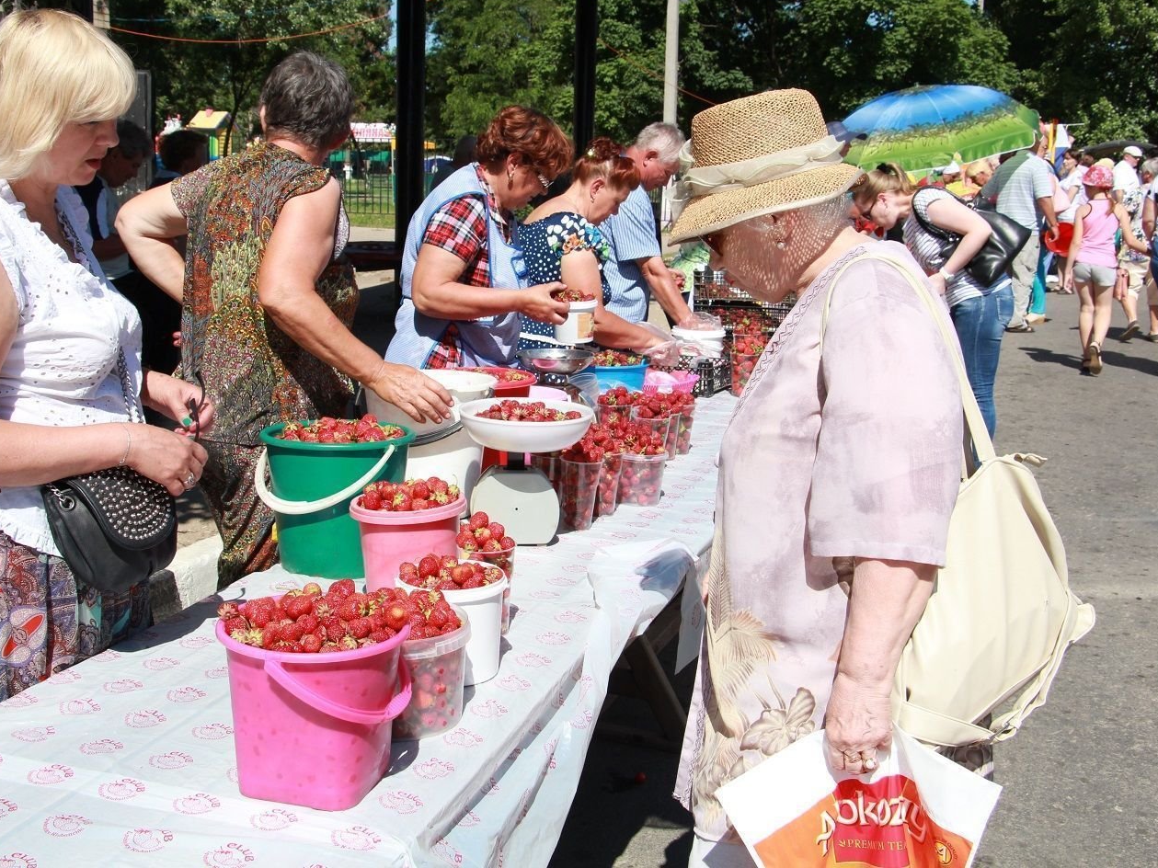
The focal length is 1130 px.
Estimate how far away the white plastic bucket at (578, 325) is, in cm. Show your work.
Opposite edges: (575, 301), (575, 345)
True size: about 15.6 cm
Apparent size = 345 - 301 = 44 px
Distance = focal length * true size / apparent size = 1130 * 15.6 / 44 = 400.6 cm
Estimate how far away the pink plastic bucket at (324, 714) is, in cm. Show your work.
Opposite edges: (229, 695), (411, 695)
True size: about 26.1 cm
Apparent size = 411 - 229 = 182 px
Distance = focal length * true size / apparent size = 1130 * 26.1 / 182 = 162.0 cm
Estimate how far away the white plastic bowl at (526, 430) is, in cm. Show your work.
Opposite edges: (460, 420), (594, 420)
True size: about 32.8 cm
Apparent size = 594 - 460 = 134 px
Distance = focal length * true size / apparent size = 1130 * 32.8 / 134 = 276.6 cm
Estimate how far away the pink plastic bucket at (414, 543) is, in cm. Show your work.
Opposite edges: (349, 509), (465, 509)
True size: about 23.9 cm
Apparent size = 465 - 349 = 116 px
Distance = focal length * true size / apparent size = 1130 * 23.9 / 116 = 232.8 cm
